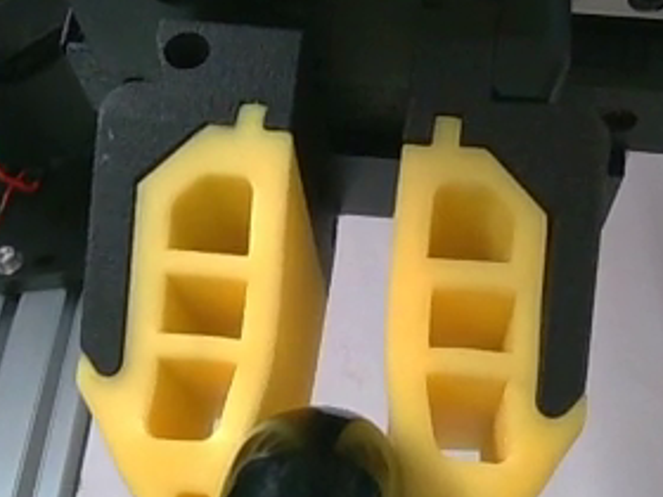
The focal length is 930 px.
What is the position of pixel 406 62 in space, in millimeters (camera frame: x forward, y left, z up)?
(139, -11, 28)

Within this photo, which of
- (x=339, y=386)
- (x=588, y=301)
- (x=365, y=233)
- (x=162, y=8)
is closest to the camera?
(x=588, y=301)

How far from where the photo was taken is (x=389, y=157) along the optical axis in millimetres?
157

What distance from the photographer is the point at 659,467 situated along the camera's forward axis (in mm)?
331

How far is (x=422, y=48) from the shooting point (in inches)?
4.83

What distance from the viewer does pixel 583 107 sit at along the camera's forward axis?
0.118 m

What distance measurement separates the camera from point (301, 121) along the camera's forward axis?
0.425 feet

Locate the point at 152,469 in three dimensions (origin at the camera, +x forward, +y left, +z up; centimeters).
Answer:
(11.7, 2.2, -2.8)

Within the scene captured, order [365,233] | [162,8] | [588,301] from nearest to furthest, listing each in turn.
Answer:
[588,301] → [162,8] → [365,233]

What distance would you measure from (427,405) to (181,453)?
0.032 m

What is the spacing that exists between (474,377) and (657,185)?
1.140 feet

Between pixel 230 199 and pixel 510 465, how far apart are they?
50mm

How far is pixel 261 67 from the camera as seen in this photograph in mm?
125

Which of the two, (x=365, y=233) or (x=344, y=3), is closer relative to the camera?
(x=344, y=3)

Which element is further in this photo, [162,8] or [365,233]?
[365,233]

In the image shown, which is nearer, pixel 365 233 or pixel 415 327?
pixel 415 327

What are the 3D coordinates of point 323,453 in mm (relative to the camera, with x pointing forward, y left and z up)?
(96, 1, -21)

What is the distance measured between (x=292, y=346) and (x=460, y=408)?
0.024 m

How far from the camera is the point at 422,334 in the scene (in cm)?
11.6

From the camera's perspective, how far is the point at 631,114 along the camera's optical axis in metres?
0.149

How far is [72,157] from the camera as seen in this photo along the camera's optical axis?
48.0 cm

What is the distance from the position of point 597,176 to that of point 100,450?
0.298m

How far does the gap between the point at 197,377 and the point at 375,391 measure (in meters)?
0.257
